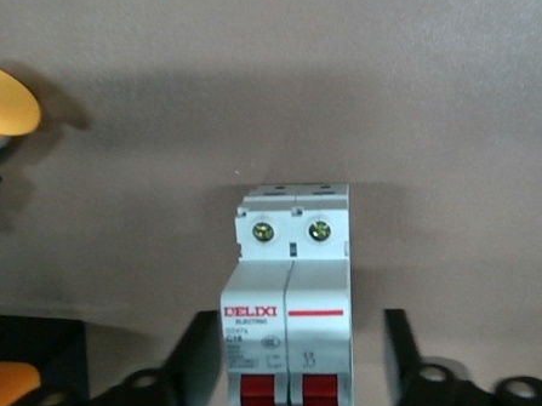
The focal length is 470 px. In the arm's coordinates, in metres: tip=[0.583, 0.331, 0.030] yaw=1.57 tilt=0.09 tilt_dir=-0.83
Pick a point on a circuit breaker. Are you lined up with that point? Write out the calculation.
Circuit breaker: at (290, 310)
Spot straight below the gripper: (300, 331)
Offset right in the image ≈ 0.002 m
Offset up in the image ≈ 0.024 m
Image right, in the arm's axes = (cos(yaw), sin(yaw)) = (cos(1.57), sin(1.57)) = (0.001, 1.000)
Image up, in the arm's axes = (-sin(yaw), cos(yaw)) = (-1.000, 0.001)
Move = offset right × image right + offset up × image up = 0.002 × (0.001, 1.000) + 0.024 × (-1.000, 0.001) = (-0.024, 0.002) m
Target = tip + move = (0.583, 0.331) + (-0.024, 0.002) = (0.559, 0.333) m
Length of the move = √((-0.024)² + 0.002²) = 0.024 m
Lined up (within 0.02 m)? 0.024 ≥ 0.02, so no
